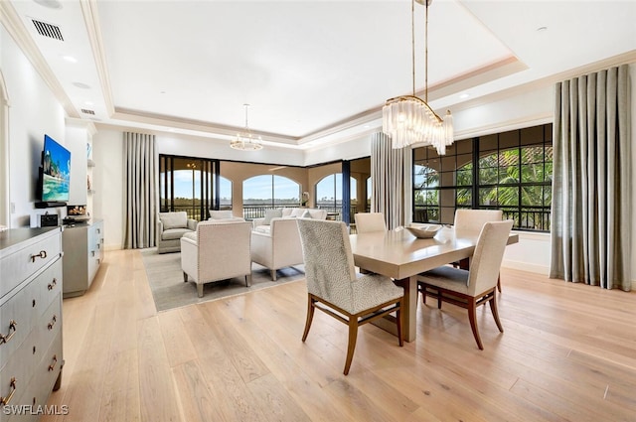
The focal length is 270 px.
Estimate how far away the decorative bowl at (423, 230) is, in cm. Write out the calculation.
Endpoints: (406, 226), (441, 228)
Actual span ~ 33.2 cm
Apparent span = sqrt((441 - 406)**2 + (228 - 226)**2) = 35 px
Depth = focal length * actual span / apparent span = 270 * 33.2 / 35 = 256.1 cm
